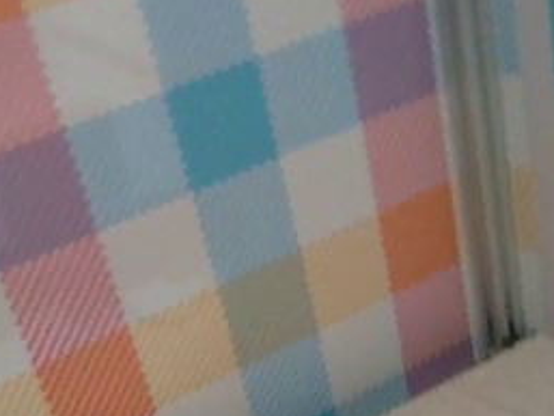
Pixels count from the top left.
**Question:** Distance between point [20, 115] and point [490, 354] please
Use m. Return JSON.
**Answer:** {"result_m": 0.553}

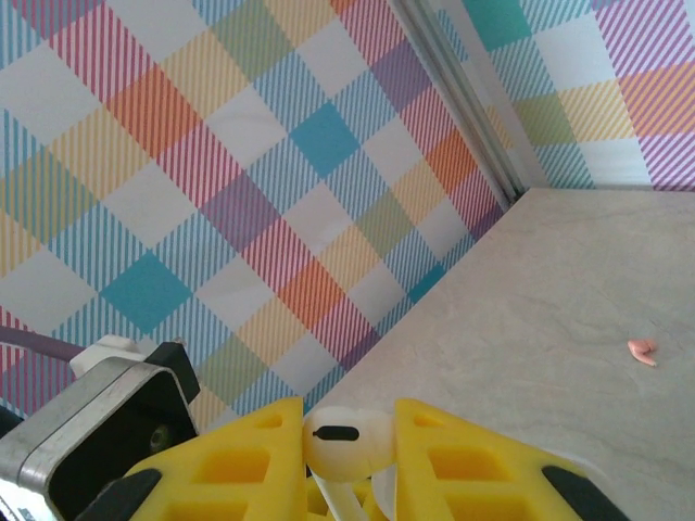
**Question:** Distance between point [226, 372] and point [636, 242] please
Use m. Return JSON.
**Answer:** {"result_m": 0.599}

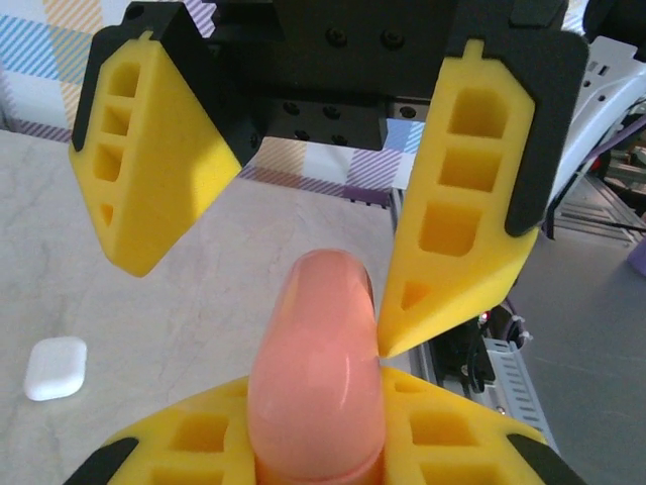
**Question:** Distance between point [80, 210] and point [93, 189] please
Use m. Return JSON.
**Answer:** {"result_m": 0.509}

